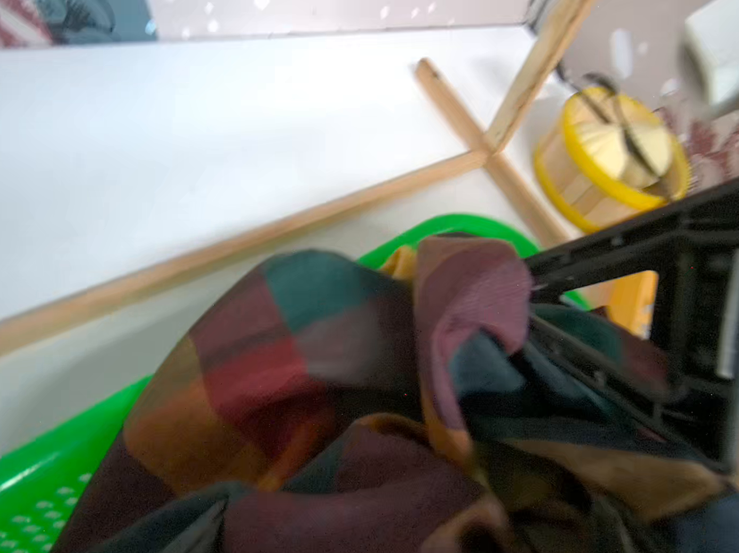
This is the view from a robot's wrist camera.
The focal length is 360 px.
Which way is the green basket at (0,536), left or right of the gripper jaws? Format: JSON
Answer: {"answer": "left"}
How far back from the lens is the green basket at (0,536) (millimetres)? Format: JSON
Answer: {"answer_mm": 136}
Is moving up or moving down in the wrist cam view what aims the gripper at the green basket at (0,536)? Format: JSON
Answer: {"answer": "down"}
